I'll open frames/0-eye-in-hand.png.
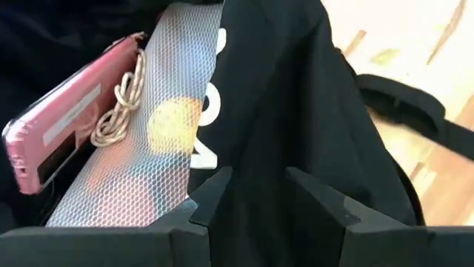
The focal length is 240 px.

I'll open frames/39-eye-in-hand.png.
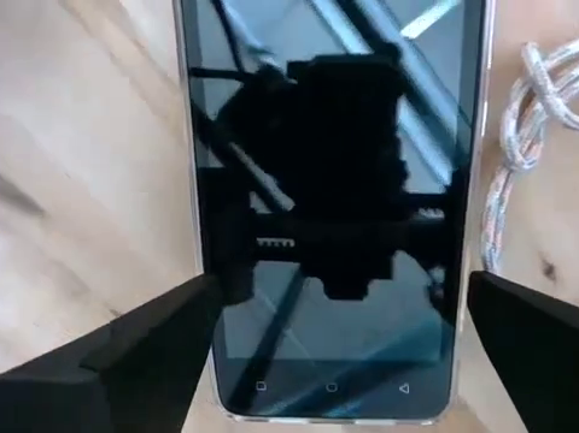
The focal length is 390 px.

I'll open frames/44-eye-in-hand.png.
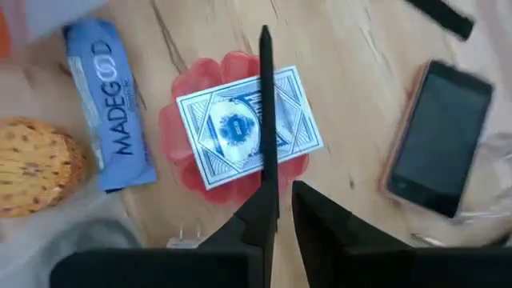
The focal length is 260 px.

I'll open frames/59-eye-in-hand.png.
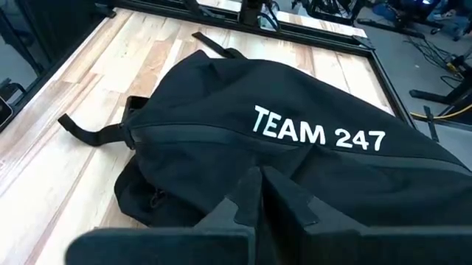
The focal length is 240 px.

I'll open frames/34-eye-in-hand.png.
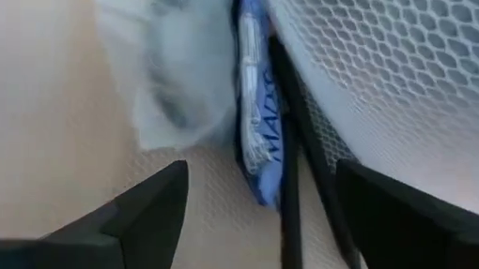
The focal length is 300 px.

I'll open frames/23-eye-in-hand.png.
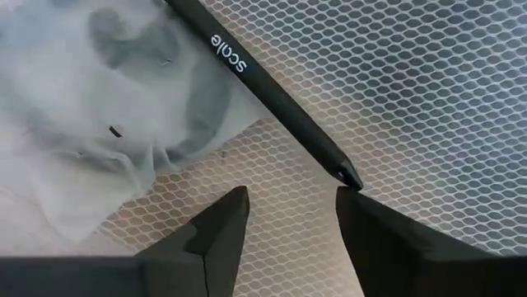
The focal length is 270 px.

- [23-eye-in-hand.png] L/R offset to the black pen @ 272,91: 0.8cm left
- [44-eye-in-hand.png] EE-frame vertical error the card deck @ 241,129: 0.3cm up
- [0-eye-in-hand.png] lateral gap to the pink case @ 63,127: 14.1cm left
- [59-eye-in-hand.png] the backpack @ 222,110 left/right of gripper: Left
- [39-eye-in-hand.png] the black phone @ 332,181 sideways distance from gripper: 0.4cm left
